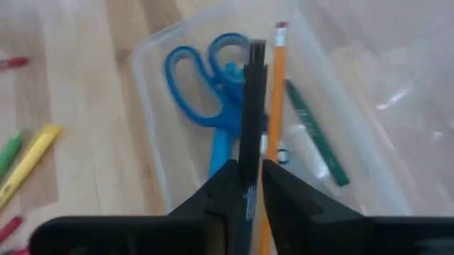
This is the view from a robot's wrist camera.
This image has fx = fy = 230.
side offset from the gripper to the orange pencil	2.5 centimetres right
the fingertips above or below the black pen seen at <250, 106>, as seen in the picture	below
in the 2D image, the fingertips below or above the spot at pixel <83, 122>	below
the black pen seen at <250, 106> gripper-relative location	0.1 centimetres left, 3.1 centimetres up, 0.2 centimetres back
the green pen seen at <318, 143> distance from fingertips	8.2 centimetres
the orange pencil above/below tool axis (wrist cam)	2.1 centimetres up
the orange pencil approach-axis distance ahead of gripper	7.3 centimetres
